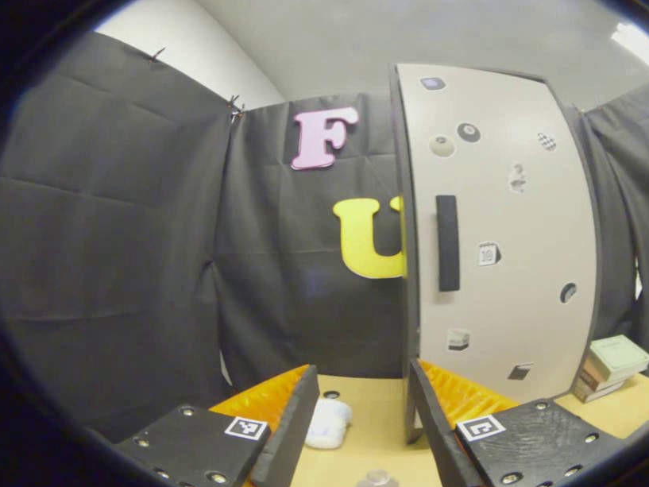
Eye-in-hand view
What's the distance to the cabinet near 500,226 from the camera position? Looks like 305 mm.
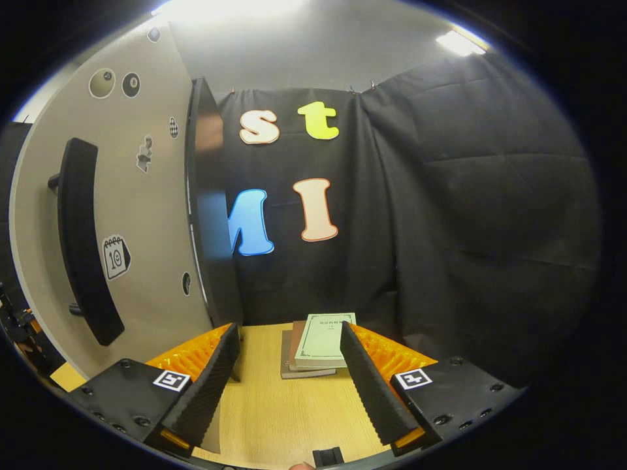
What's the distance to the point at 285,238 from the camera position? Looks like 821 mm.
